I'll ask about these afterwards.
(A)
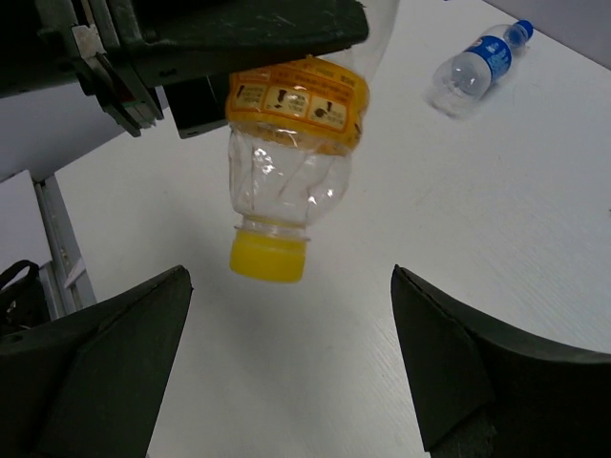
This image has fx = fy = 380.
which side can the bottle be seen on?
Right.

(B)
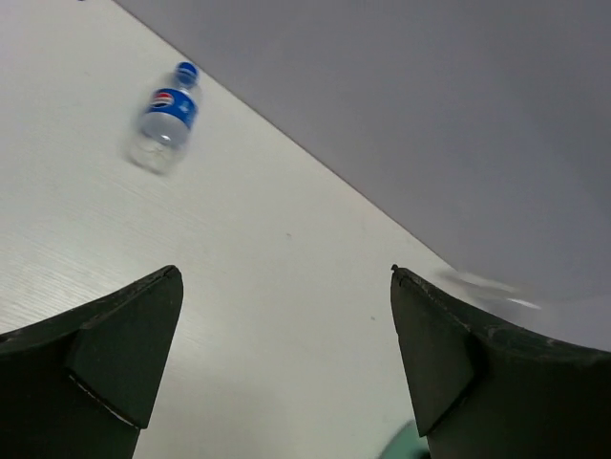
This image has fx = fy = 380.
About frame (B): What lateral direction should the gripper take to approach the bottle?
Left.

